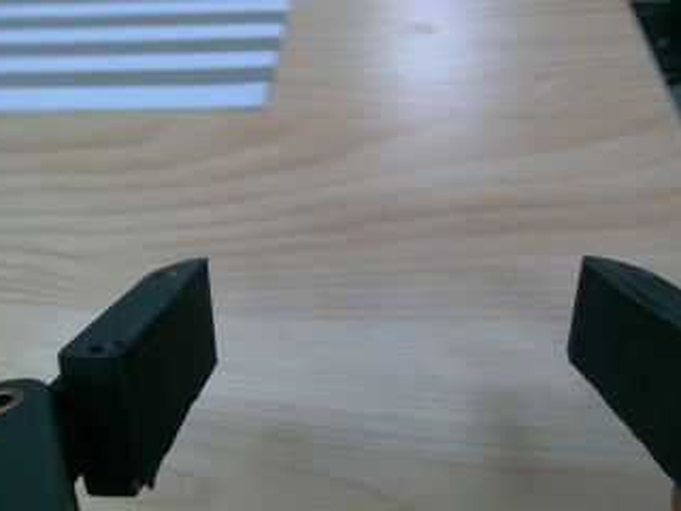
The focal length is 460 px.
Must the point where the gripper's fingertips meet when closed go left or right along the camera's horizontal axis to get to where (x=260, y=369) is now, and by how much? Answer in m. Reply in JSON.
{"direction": "left", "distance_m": 0.035}

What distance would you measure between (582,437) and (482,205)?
76 mm

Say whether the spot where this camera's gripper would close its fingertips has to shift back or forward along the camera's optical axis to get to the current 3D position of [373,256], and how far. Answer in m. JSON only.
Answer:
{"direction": "forward", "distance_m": 0.037}

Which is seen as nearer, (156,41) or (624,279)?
(624,279)

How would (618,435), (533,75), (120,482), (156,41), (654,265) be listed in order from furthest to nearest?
(156,41)
(533,75)
(654,265)
(618,435)
(120,482)

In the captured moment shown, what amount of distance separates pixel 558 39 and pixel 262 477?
0.672ft

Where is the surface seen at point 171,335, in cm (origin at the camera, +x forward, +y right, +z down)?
(7.8, -2.8, 1.3)

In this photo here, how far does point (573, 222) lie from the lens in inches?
5.85

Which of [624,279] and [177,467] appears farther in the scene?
[177,467]

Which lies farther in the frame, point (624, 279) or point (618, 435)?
point (618, 435)

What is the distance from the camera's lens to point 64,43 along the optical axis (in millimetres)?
227

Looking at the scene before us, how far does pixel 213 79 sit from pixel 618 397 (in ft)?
0.623

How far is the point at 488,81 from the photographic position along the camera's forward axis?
0.187 m

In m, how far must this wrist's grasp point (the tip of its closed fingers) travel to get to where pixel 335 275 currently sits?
0.037

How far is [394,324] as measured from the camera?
136 millimetres

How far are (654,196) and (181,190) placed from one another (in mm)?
164

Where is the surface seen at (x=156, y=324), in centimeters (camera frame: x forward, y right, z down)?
(7.3, -2.9, 1.1)

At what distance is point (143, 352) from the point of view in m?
0.070

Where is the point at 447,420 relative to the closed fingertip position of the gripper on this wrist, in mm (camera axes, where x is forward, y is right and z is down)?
(8, 16, 37)

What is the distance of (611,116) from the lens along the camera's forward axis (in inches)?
6.73

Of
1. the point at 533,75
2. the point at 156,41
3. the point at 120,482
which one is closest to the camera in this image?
the point at 120,482

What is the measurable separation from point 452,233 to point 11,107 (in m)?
0.195

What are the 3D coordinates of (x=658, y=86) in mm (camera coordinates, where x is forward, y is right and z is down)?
(177, 125, -67)

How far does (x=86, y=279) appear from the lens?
153 mm

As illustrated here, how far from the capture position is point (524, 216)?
5.96 inches

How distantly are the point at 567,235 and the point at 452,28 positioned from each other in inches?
4.57

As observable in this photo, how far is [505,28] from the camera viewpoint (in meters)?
0.203
